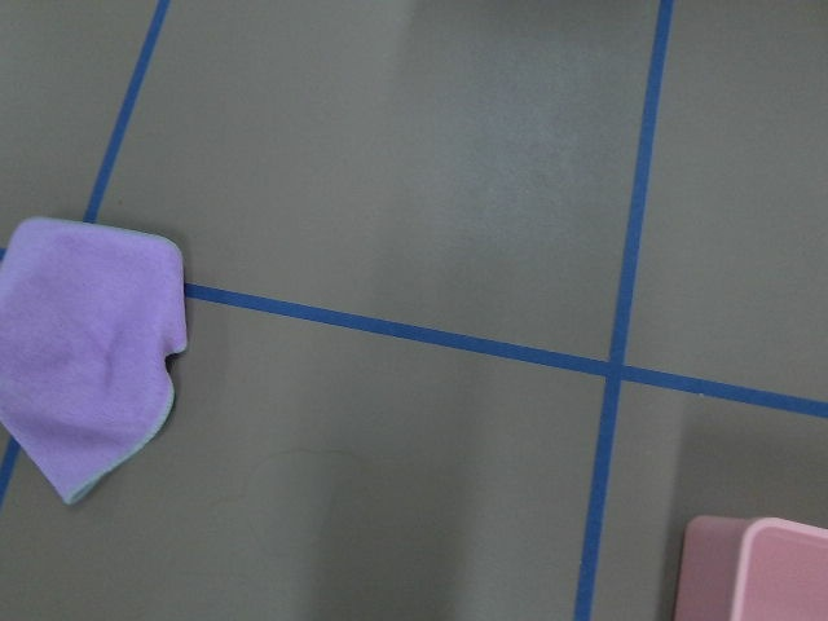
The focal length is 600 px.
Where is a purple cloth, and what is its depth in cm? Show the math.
Position in the image: (91, 291)
Edge pixels: (93, 225), (93, 485)
Size in the image = 485 - 225 = 260 px
Real size ~ 17.6 cm
Distance from the camera = focal length * real size / size in the image = 600 * 17.6 / 260 = 40.6 cm
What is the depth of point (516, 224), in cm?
42.8
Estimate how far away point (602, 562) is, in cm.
37.7
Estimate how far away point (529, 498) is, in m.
0.389
